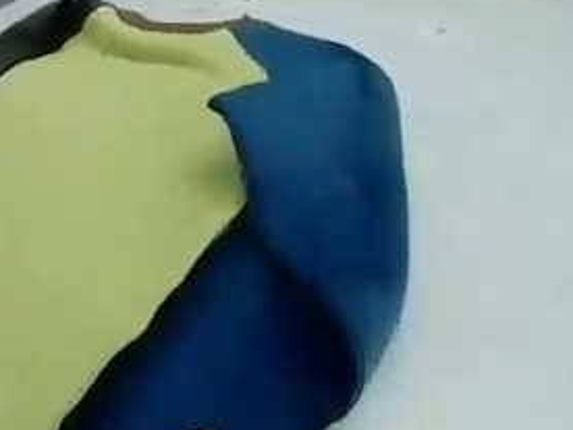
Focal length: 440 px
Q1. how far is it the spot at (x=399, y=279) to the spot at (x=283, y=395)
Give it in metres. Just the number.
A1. 0.061

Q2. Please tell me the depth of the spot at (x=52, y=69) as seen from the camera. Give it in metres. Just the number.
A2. 0.332

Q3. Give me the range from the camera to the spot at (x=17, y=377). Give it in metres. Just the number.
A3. 0.134

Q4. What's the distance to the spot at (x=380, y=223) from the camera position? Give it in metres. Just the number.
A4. 0.174

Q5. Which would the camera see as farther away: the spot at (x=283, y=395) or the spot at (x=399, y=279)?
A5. spot at (x=399, y=279)

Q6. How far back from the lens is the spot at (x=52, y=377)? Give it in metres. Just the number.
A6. 0.135

